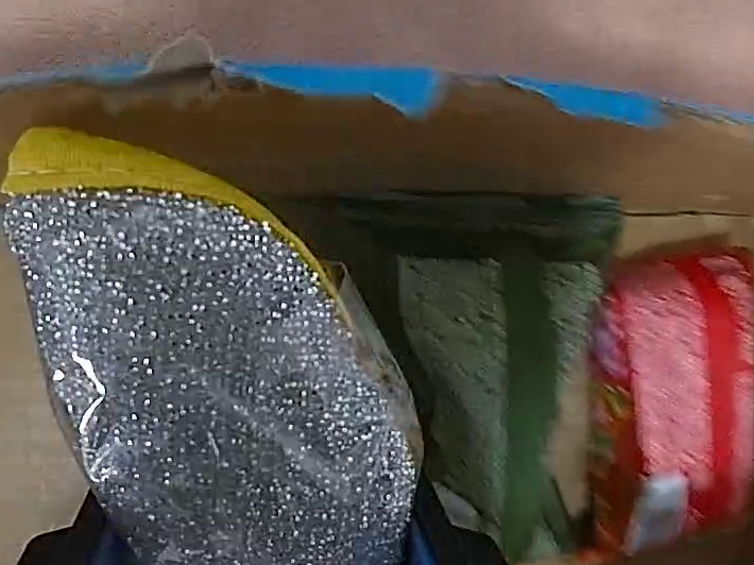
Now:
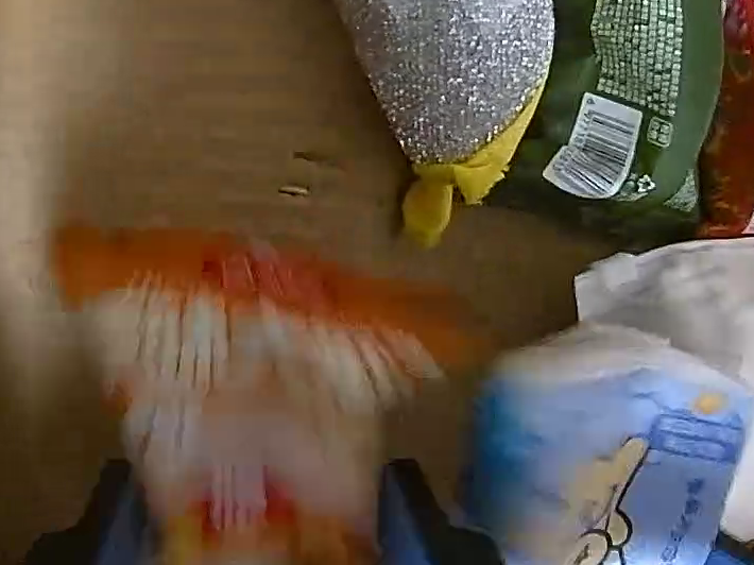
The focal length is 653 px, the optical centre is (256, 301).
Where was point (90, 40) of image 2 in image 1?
[20, 473]
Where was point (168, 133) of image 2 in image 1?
hidden
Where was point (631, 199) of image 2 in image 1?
out of view
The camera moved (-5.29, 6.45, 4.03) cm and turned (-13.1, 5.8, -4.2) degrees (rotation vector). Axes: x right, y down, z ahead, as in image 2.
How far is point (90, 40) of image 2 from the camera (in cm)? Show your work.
Same point in image 1: (20, 473)
Lens distortion: too large to triangulate
Estimated depth: about 14.0 cm
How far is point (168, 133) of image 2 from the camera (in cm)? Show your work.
Same point in image 1: hidden, so can't triangulate
Estimated depth: about 14.9 cm
